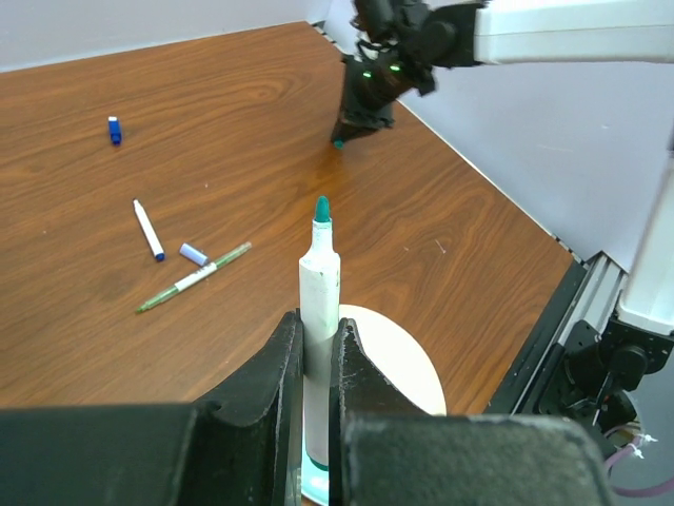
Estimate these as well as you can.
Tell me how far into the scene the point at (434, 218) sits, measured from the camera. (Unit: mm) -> 642 millimetres
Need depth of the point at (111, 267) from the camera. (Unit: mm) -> 420 millimetres
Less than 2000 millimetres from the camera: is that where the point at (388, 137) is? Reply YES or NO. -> YES
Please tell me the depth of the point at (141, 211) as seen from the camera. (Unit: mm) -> 461 millimetres
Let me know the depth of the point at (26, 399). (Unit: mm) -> 335 millimetres
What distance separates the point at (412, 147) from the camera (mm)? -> 730 millimetres
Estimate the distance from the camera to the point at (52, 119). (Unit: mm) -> 493 millimetres
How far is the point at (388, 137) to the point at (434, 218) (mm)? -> 179 millimetres
